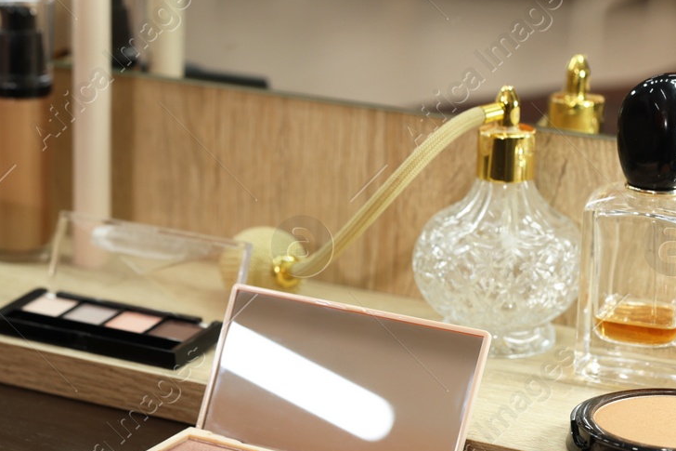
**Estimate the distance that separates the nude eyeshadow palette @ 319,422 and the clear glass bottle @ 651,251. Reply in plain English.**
Around 0.158 meters.

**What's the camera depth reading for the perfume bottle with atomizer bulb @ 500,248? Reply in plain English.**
Estimated at 0.984 meters.

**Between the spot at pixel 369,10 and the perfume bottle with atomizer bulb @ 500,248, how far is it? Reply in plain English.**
Just about 0.128 meters.

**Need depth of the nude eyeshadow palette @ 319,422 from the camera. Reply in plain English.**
It's about 0.945 meters away.

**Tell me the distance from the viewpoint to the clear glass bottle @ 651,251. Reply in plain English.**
The clear glass bottle @ 651,251 sits about 0.960 meters away.

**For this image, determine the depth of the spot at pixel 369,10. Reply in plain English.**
Roughly 1.023 meters from the viewpoint.

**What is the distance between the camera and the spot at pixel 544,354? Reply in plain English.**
Estimated at 1.013 meters.

